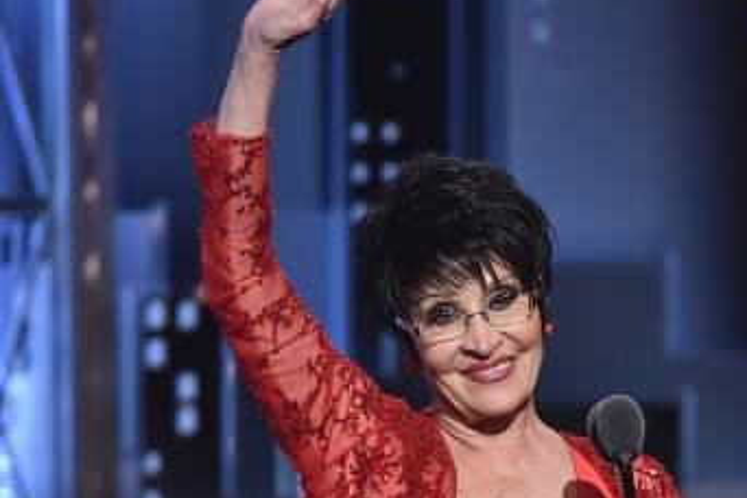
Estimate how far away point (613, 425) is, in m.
10.997
